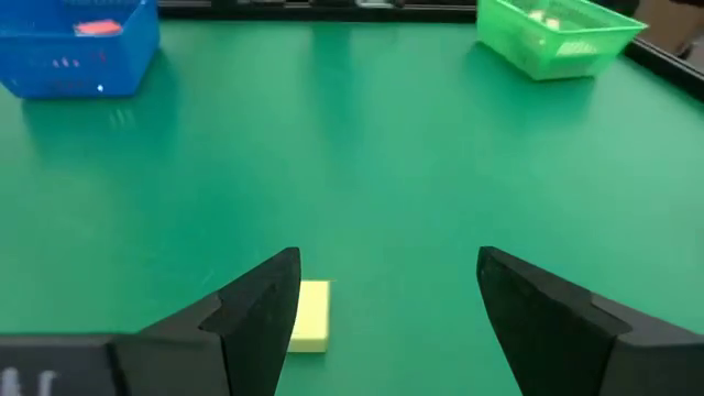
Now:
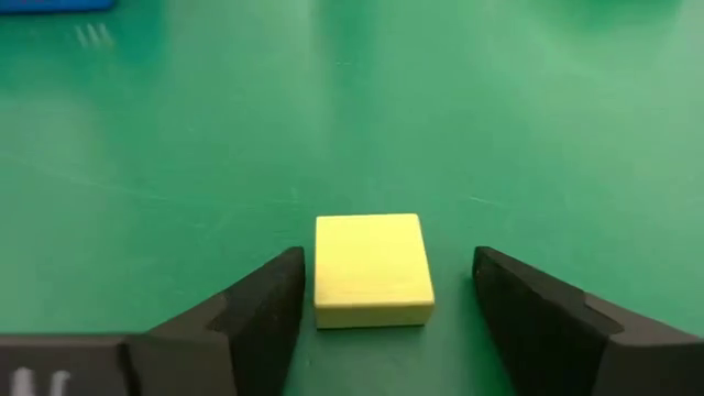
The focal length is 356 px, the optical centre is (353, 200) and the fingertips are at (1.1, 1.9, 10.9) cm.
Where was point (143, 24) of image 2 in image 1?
[160, 107]
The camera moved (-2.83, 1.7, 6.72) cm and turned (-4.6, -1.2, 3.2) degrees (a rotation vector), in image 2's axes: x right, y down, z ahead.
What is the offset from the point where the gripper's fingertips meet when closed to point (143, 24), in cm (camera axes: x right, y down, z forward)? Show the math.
Match in image 1: (160, 107)
Lens distortion: small
Without the rotation = (160, 107) rotated by (4.6, 1.2, -3.2) degrees = (159, 88)
Shift in y = 88 - 24 = 64 px
Pixels from centre = 88 - 200 = -112 px
Depth = (focal length * move down - pixels from centre * move ahead) / shift = (356 * 1.7 - (-112) * 6.72) / 64 = (605.2 - (-752.64)) / 64 = 1357.84 / 64 = 21.2 cm
Right of the camera ≈ -12.7 cm
Down from the camera ≈ -10.6 cm
From the fingertips = (right, down, depth) - fingertips = (-12.7, -10.6, 21.2) - (1.1, 1.9, 10.9) = (-13.8, -12.5, 10.3) cm
Between the fingers? no
